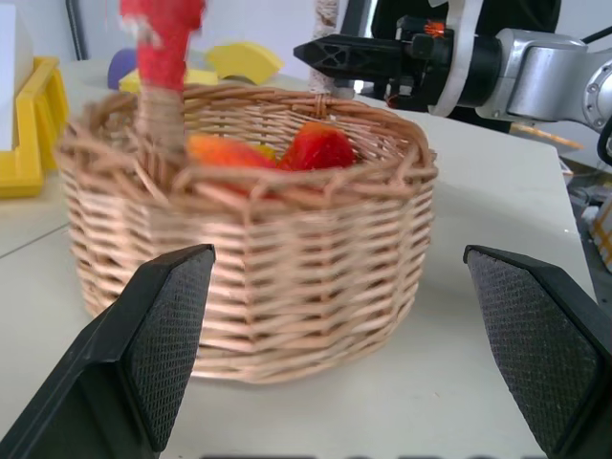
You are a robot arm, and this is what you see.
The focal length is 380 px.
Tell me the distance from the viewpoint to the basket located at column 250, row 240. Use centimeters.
Roughly 14.1 centimeters from the viewpoint.
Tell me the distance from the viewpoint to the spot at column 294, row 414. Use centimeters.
Somewhere near 17.8 centimeters.
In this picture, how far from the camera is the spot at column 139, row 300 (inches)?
Looks like 2.7 inches.
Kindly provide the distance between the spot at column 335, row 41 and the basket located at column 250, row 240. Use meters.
Around 0.181 meters, point to point.
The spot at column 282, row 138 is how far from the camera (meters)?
I'd say 0.313 meters.
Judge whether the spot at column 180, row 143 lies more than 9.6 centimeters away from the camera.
yes
